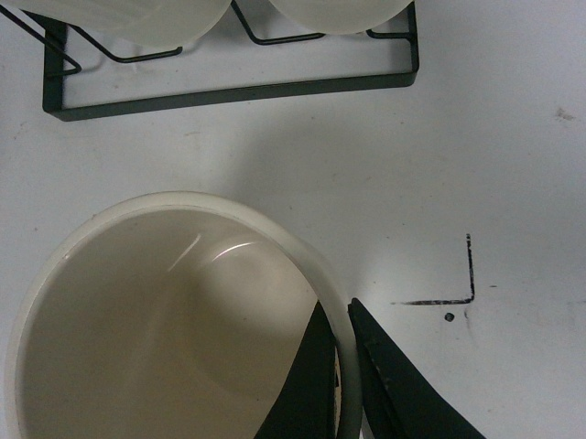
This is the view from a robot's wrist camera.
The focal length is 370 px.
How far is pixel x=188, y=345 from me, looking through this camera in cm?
15.0 cm.
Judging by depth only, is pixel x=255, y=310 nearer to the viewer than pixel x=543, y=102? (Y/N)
Y.
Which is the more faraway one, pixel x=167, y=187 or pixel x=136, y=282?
Pixel x=167, y=187.
